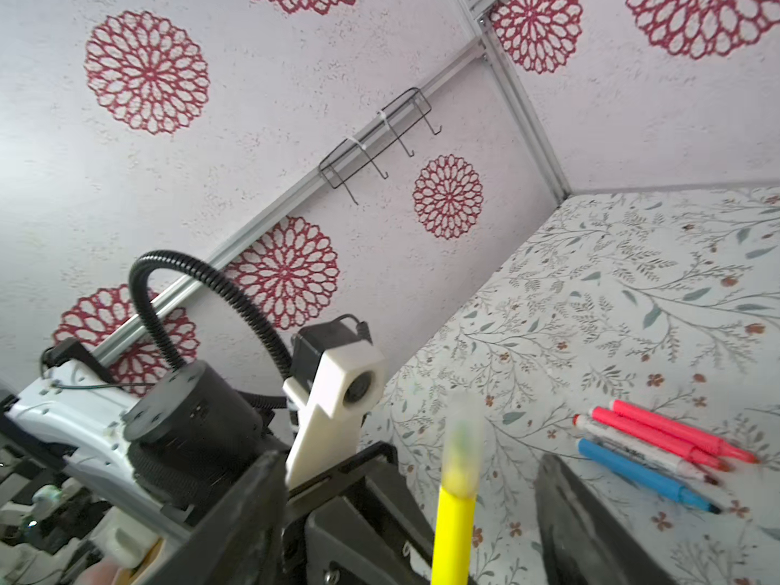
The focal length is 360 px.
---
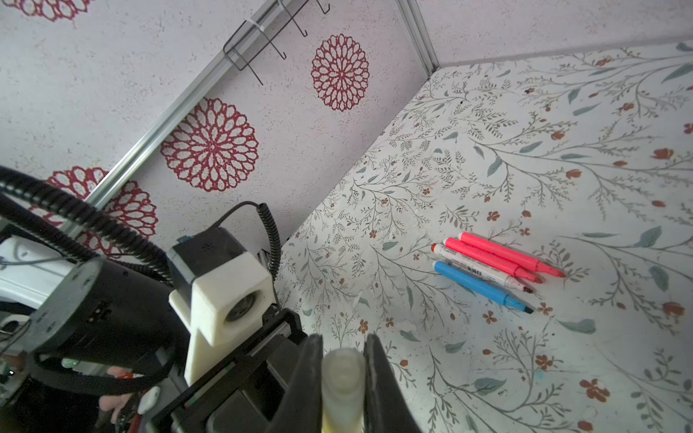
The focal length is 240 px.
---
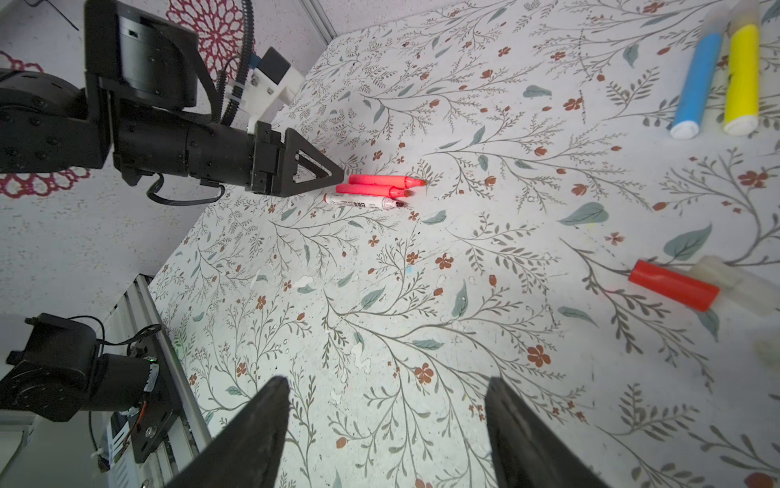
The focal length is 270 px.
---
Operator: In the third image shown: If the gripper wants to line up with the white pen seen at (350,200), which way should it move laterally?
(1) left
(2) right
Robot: 1
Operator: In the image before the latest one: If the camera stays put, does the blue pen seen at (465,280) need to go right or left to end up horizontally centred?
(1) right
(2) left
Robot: 2
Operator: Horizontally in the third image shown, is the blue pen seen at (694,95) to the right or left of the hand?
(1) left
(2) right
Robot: 2
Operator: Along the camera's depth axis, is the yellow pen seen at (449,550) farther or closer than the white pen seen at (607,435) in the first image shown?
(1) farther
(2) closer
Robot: 2
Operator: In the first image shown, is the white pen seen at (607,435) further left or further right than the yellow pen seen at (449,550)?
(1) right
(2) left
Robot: 1
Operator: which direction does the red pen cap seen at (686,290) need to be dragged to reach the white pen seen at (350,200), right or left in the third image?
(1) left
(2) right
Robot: 1
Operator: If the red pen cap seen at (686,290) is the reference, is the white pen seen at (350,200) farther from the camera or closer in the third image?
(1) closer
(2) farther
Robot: 2
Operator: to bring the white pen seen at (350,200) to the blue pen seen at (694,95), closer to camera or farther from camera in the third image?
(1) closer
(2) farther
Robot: 1
